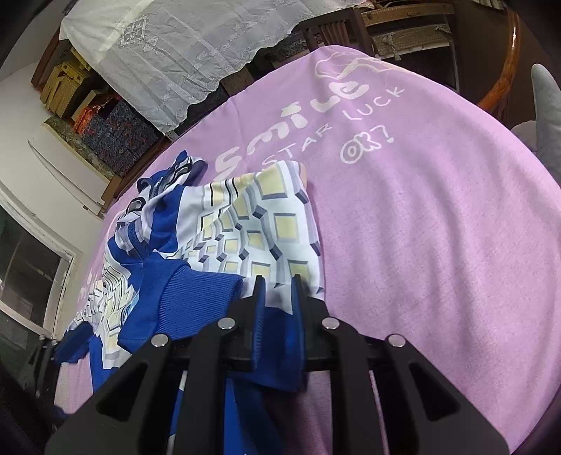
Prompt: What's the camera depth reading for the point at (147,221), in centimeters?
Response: Roughly 21.0 cm.

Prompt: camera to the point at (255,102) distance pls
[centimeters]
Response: It's about 36.7 cm away.

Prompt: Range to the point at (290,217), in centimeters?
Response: It's about 13.8 cm away.

